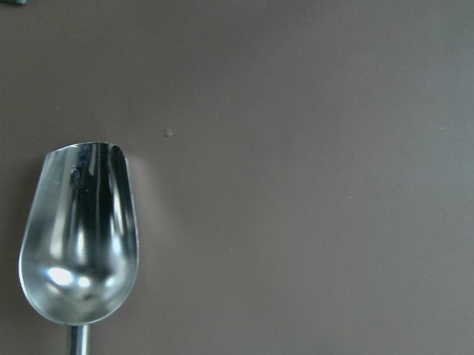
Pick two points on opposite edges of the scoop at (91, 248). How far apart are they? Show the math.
Actual span ≈ 9.7 cm
Edge pixels: (21, 248), (137, 248)
Span in the image = 137 - 21 = 116 px
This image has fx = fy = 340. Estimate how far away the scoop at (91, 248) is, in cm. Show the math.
Distance = focal length × actual span / span in the image = 340 × 9.7 / 116 = 28.4 cm
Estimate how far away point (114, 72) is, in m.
0.308
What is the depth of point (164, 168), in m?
0.311
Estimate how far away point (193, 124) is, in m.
0.307
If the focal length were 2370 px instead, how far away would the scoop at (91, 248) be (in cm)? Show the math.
Distance = focal length × actual span / span in the image = 2370 × 9.7 / 116 = 198.2 cm
